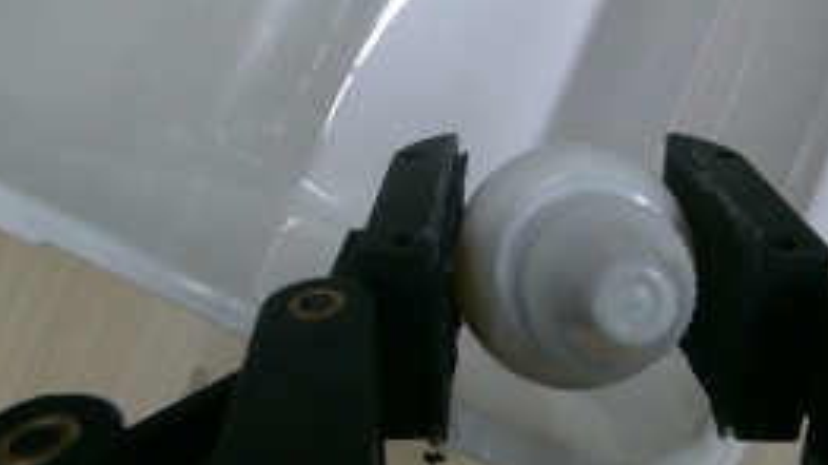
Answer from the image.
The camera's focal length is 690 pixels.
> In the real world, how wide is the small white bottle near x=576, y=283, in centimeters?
2.9 cm, roughly.
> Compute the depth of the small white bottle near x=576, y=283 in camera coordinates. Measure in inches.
I'd say 3.1 in.
